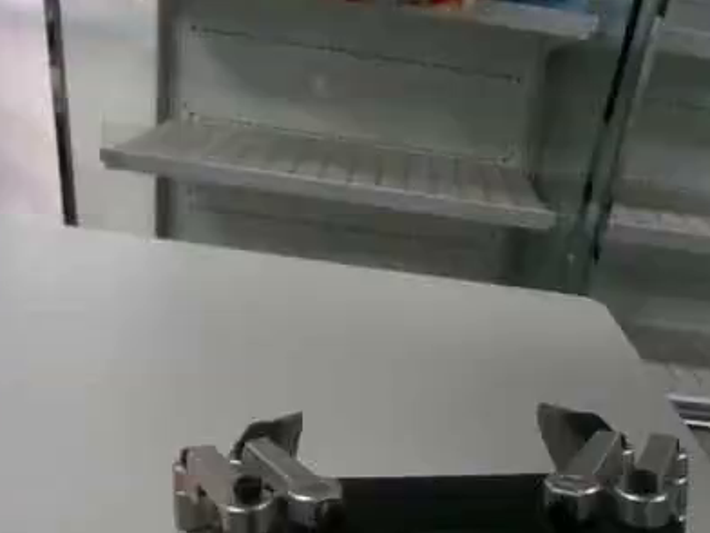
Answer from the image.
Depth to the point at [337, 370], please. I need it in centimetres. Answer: 45
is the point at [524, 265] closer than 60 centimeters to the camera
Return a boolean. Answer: False
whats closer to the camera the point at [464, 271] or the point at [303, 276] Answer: point at [303, 276]
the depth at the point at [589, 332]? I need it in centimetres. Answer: 56
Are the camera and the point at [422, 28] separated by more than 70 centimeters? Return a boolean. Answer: True
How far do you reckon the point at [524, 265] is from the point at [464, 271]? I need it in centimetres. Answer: 20
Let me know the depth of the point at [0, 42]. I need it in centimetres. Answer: 178
